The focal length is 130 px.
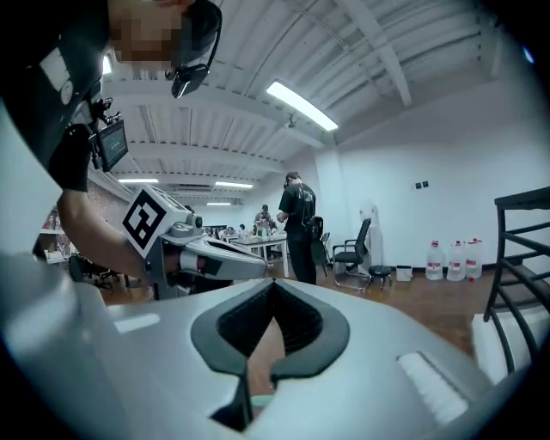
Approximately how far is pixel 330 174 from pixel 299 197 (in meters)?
1.394

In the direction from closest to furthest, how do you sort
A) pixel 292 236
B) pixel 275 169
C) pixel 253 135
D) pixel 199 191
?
pixel 292 236
pixel 253 135
pixel 275 169
pixel 199 191

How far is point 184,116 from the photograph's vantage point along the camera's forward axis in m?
1.551

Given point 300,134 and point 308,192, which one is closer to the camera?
point 308,192

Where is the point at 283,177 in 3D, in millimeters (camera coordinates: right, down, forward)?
(204, -1175, 3679)

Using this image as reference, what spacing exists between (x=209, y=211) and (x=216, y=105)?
383.2 centimetres

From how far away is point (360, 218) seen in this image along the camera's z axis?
1860 mm

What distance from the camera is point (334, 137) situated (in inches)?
87.31

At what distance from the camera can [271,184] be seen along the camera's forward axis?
13.454ft

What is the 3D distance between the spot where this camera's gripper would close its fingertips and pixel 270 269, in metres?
2.784

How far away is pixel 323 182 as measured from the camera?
7.972ft

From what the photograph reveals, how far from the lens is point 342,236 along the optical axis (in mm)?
2147

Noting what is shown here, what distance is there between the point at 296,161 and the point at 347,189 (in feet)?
5.180

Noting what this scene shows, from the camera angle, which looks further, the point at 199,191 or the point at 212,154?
the point at 199,191

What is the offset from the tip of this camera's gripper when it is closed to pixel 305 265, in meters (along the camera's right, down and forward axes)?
(0.319, 0.462, 1.207)

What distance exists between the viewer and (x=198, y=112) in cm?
154.6

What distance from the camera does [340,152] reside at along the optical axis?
2.175m

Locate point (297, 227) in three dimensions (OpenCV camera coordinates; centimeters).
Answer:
(22.4, 10.0, 133.0)

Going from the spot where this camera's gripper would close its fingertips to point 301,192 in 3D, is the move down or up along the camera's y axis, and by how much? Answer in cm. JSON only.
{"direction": "up", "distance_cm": 31.6}

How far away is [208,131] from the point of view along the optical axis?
202.0 centimetres

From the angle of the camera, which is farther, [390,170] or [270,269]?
[270,269]

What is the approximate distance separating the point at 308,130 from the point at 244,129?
119.6cm

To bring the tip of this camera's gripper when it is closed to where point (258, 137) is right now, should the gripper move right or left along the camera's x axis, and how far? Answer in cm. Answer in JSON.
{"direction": "left", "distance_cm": 36.0}

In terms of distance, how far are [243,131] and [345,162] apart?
6.580 feet

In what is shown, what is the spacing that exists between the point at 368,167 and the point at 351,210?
802 millimetres

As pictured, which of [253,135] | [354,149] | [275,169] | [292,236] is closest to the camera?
[292,236]

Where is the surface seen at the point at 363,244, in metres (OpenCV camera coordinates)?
(1.281, 0.392, 1.662)
